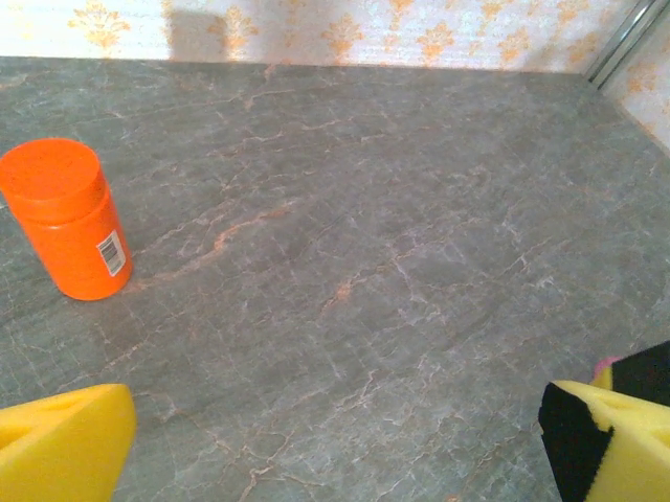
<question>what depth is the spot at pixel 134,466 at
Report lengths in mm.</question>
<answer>About 246 mm</answer>
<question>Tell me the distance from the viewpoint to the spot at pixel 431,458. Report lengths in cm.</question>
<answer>About 28.3 cm</answer>
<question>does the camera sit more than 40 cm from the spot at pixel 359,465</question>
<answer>No</answer>
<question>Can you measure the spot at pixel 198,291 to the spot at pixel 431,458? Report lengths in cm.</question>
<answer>About 21.0 cm</answer>
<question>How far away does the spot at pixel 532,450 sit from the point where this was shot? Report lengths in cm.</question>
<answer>About 30.1 cm</answer>
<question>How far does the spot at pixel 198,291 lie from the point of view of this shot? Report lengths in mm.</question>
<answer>About 322 mm</answer>
